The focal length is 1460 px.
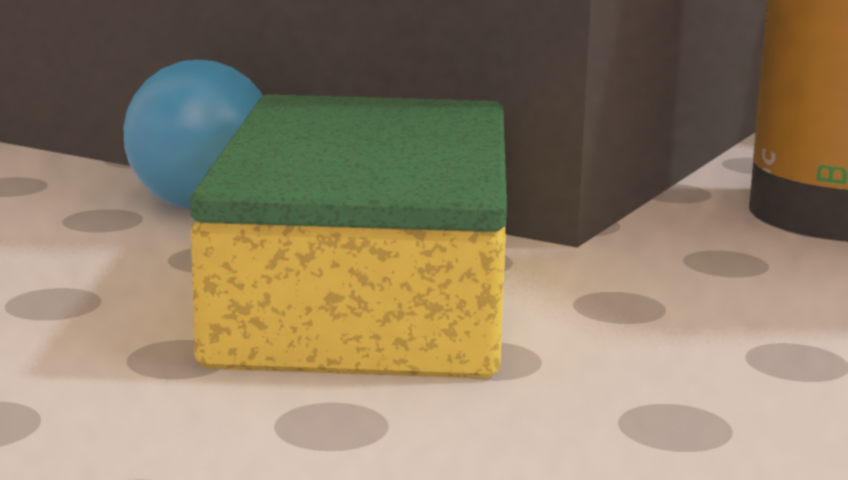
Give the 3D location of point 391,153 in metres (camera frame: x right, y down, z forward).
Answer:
(-0.007, -0.020, 0.334)

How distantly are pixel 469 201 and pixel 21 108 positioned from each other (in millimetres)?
238

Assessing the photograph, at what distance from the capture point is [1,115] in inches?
19.31

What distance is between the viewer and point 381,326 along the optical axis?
305 millimetres

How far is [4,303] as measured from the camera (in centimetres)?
34.7

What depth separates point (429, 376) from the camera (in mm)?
310

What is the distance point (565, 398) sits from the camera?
30.0cm

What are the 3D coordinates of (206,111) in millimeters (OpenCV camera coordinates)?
(-59, -35, 399)

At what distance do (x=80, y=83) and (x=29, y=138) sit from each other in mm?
32

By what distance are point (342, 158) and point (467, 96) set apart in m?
0.081

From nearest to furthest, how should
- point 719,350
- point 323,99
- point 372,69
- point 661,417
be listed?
1. point 661,417
2. point 719,350
3. point 323,99
4. point 372,69

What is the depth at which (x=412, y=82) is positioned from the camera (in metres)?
0.408

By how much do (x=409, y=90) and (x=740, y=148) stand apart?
0.150m

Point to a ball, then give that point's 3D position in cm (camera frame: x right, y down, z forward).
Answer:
(184, 125), at (-6.5, -3.1, 39.8)

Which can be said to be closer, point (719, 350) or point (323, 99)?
point (719, 350)

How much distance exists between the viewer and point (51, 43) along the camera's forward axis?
0.471m

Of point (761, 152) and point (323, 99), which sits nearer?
point (323, 99)

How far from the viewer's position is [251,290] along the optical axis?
0.996ft
